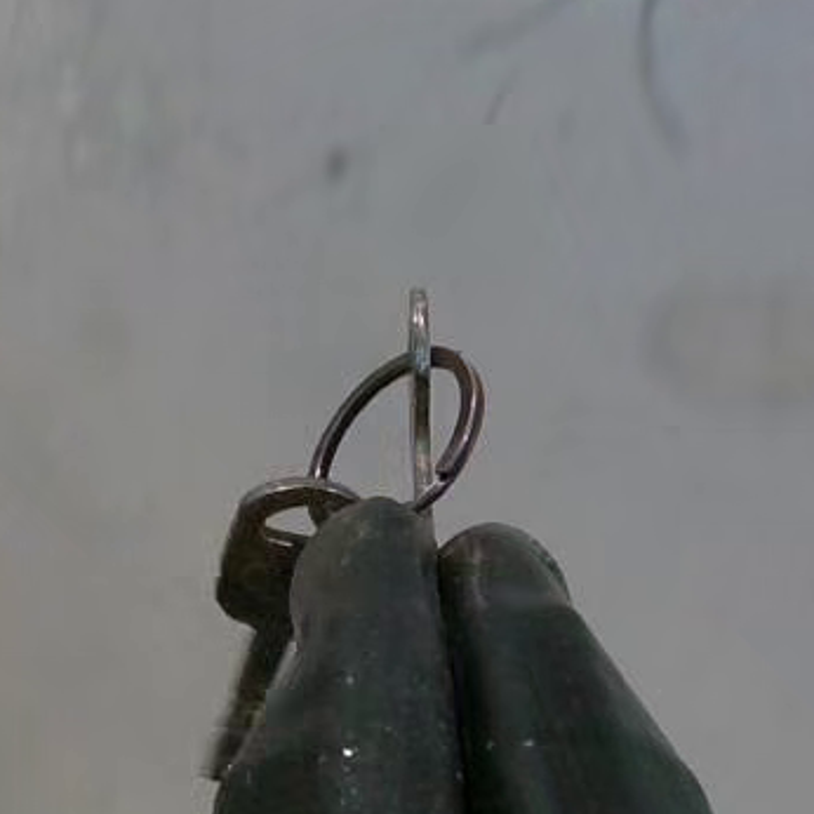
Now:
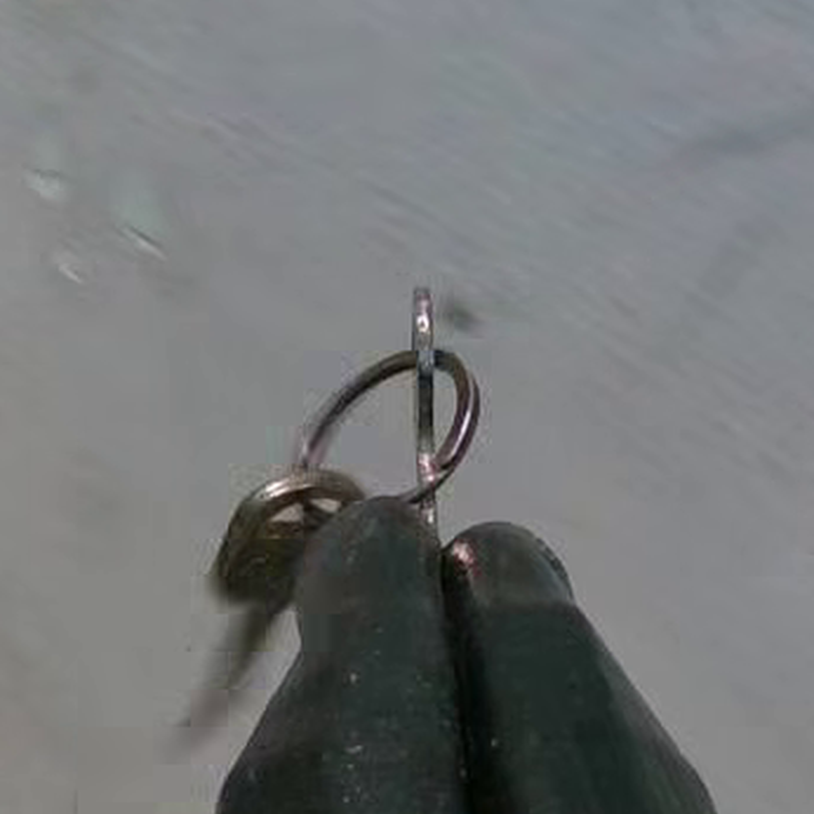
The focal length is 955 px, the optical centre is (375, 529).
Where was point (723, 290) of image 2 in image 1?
[503, 139]
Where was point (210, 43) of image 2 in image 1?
[182, 6]
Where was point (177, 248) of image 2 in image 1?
[162, 151]
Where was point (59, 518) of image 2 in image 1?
[79, 368]
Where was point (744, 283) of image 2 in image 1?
[515, 133]
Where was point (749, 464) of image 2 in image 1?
[527, 252]
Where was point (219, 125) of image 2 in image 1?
[189, 62]
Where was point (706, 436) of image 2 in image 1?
[501, 237]
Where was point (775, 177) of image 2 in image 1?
[527, 63]
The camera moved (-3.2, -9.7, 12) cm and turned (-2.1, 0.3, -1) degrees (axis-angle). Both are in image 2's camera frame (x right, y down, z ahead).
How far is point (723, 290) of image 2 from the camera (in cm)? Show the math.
In image 1: (503, 139)
Lens distortion: small
Corrected for the turn = (503, 139) rotated by (2.1, -0.3, 1) degrees = (507, 100)
Parallax in x = 507 − 723 = -216 px
Pixels from centre = 507 − 375 = 132 px
Depth = (focal length × move right − pixels from centre × move ahead) / parallax = (955 × (-3.2) − 132 × 12) / (-216) = (-3056 − 1584) / (-216) = -4640 / (-216) = 21.5 cm
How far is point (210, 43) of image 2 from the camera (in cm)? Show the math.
In image 1: (182, 6)
Lens distortion: small
Corrected for the turn = (182, 6) rotated by (2.1, -0.3, 1) degrees = (182, -44)
Parallax in y = -44 − 43 = -87 px
Pixels from centre = -44 − 529 = -573 px
Depth = (focal length × move down − pixels from centre × move ahead) / parallax = (955 × (-9.7) − (-573) × 12) / (-87) = (-9263.5 − (-6876)) / (-87) = -2387.5 / (-87) = 27.4 cm
